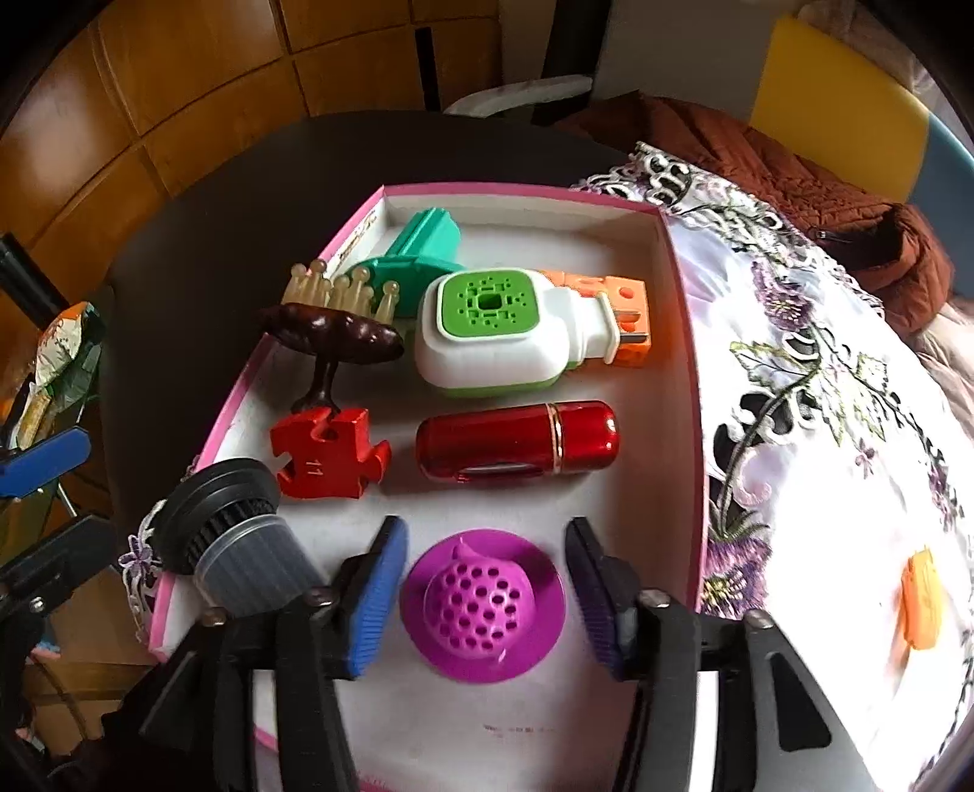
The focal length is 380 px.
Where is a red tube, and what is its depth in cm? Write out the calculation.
Pixel: (518, 442)
Edges: (415, 453), (619, 432)
Size in the image = √((619 − 415)² + (453 − 432)²) = 205 px
Physical size ≈ 7.3 cm
Depth = focal length × physical size / size in the image = 380 × 7.3 / 205 = 13.5 cm
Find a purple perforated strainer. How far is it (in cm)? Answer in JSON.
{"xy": [481, 601], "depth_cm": 9.3}
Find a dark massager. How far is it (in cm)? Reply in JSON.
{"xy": [332, 335], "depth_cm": 12.5}
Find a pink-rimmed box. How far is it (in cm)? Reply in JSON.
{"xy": [685, 342], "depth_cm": 14.0}
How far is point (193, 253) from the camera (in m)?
0.279
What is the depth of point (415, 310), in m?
0.169
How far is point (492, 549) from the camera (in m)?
0.130
